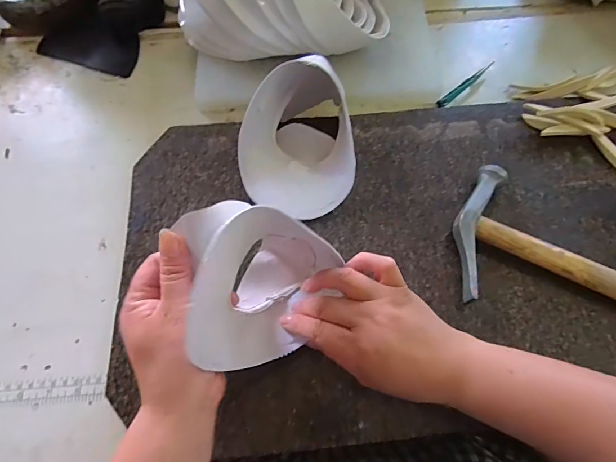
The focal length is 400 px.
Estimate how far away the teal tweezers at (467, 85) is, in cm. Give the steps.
Edges: (436, 106), (494, 62)
Actual span across the line of sight ~ 9.2 cm
Span in pixels = sqrt((494 - 436)**2 + (106 - 62)**2) = 73 px
Depth = focal length * actual span / span in pixels = 400 * 9.2 / 73 = 50.4 cm
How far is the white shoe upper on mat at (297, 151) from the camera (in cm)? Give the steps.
Edges: (297, 58), (297, 219)
Actual span across the line of sight ~ 16.7 cm
Span in pixels = 219 - 58 = 161 px
Depth = focal length * actual span / span in pixels = 400 * 16.7 / 161 = 41.5 cm
